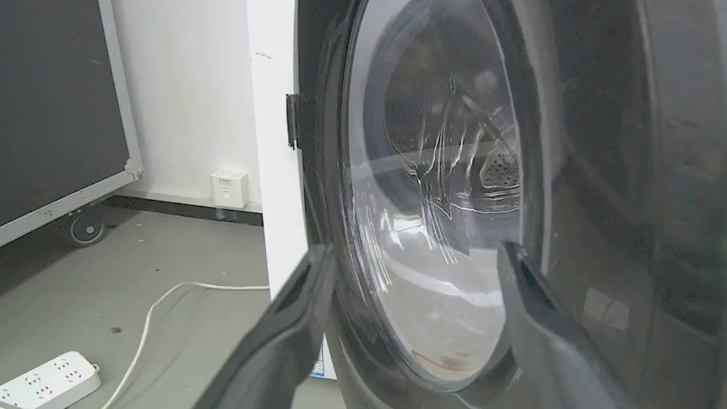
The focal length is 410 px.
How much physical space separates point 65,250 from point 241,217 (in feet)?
1.438

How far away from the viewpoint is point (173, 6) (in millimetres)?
1088

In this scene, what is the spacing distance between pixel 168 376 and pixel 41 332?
31.5cm

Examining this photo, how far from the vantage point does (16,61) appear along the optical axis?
904 millimetres

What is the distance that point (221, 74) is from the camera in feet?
3.692

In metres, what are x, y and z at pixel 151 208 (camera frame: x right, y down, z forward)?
(-0.650, 0.017, 1.357)

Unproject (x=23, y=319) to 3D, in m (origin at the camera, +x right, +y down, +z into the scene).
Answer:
(-0.702, 0.240, 0.908)

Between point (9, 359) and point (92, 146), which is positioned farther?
point (92, 146)

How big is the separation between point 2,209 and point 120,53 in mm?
481

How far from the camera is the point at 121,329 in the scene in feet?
2.865

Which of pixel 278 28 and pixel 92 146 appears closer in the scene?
pixel 278 28

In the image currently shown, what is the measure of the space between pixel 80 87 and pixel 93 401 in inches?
28.51

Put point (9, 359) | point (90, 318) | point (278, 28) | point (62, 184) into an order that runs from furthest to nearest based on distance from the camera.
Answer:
point (62, 184) > point (90, 318) > point (9, 359) > point (278, 28)

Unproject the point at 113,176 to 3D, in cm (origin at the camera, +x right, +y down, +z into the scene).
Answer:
(-65.6, -7.0, 117.1)

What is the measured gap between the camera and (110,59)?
3.684ft

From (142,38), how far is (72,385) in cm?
84.4

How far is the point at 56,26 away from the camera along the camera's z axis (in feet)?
3.205

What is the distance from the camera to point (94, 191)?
1.118 metres

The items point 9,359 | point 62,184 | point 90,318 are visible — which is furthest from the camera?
point 62,184

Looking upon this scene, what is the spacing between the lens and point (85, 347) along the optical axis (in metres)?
0.828

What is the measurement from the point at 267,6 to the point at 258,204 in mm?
816

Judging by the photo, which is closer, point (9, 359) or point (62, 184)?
point (9, 359)

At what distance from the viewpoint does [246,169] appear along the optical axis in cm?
122.0
